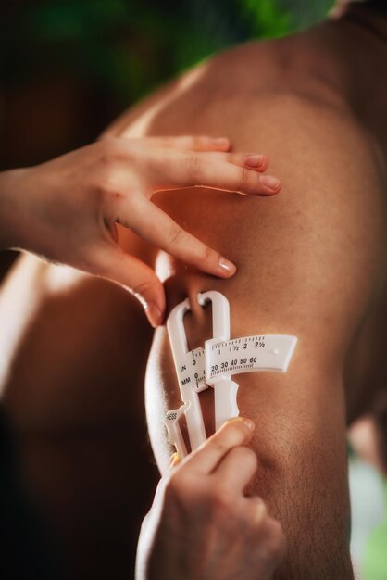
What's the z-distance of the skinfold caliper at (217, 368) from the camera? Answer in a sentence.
In this image, the depth of the skinfold caliper at (217, 368) is roughly 58.9cm.
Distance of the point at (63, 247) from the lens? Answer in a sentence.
Measured from the camera, the point at (63, 247) is 69.0cm away.
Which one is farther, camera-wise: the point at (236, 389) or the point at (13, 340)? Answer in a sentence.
Between the point at (236, 389) and the point at (13, 340), the object deeper in the scene is the point at (13, 340).
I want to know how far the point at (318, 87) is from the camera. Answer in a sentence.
From the viewpoint of this photo, the point at (318, 87) is 71.3cm away.
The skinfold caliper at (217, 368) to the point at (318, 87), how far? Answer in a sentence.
Between the skinfold caliper at (217, 368) and the point at (318, 87), the distance is 26.6cm.
